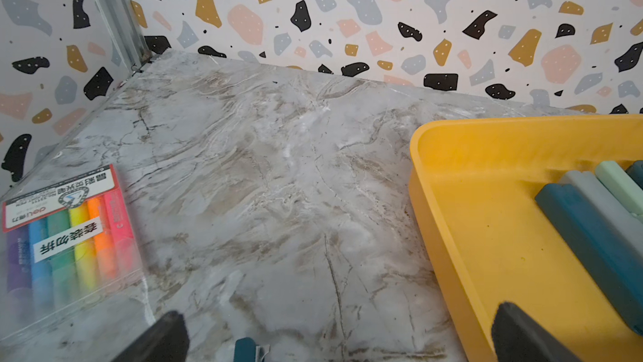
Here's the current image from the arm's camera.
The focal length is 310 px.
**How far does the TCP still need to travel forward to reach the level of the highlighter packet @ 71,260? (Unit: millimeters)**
127

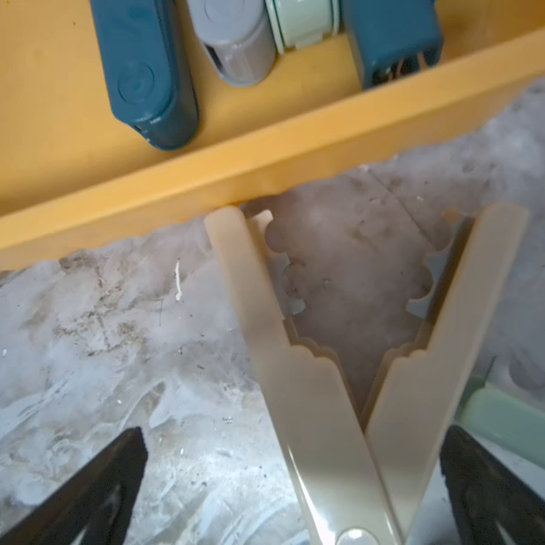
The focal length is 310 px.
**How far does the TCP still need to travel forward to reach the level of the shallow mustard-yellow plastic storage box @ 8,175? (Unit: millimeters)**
112

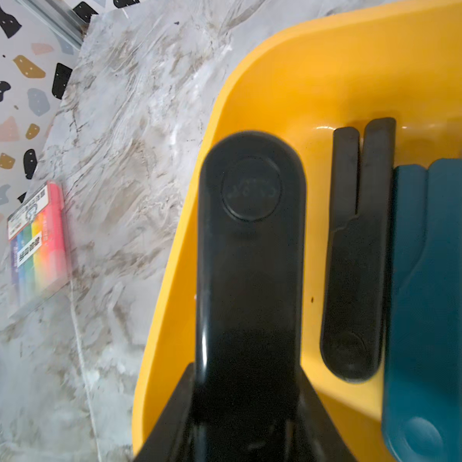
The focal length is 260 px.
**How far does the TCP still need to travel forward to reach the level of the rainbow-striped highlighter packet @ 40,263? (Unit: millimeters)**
188

